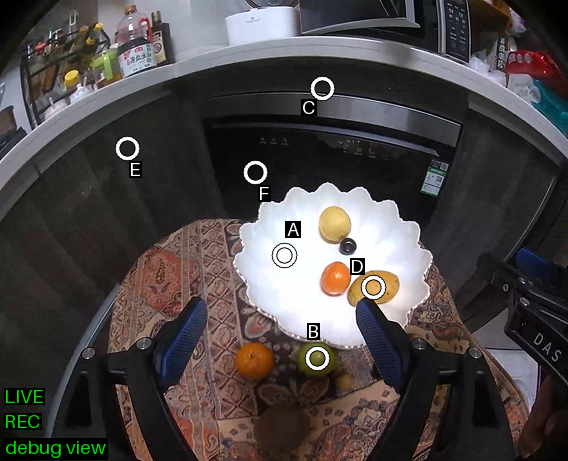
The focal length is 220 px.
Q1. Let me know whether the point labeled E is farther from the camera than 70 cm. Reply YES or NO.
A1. NO

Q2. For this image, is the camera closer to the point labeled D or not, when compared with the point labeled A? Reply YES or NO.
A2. YES

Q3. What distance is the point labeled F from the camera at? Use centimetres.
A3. 54.8

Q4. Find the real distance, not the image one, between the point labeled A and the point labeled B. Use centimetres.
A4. 17.7

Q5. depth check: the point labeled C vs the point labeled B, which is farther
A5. point labeled C

